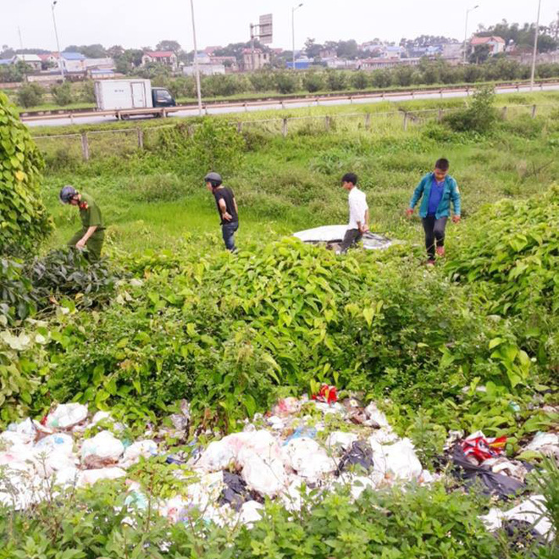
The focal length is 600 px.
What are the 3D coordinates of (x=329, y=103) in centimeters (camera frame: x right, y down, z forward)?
(255, -889, 3012)

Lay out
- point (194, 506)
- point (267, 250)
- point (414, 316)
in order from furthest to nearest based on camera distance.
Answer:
point (267, 250) > point (414, 316) > point (194, 506)

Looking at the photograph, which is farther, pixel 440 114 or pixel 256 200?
pixel 440 114

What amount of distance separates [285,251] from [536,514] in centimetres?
347

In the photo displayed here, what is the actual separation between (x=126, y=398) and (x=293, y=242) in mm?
2437

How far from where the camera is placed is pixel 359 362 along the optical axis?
509 centimetres

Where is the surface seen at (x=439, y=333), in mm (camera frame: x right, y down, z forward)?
(1343, 453, 5012)

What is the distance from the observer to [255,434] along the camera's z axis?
165 inches

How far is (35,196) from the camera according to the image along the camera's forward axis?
24.0 ft

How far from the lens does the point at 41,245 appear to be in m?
8.05

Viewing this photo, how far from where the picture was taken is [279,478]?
3768 millimetres

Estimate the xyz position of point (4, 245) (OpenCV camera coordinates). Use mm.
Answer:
(-3051, -381, 6613)

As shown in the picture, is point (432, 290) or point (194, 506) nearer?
point (194, 506)

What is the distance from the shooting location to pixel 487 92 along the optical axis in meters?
21.0

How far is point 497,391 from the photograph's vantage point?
4.51 metres

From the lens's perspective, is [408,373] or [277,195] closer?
[408,373]

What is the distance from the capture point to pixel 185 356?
480cm

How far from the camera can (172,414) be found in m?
4.77

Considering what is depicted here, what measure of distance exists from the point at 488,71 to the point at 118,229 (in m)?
43.9

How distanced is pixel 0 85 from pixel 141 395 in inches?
2548

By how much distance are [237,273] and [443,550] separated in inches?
138

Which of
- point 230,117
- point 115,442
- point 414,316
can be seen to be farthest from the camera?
point 230,117

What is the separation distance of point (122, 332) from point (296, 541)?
8.88 feet
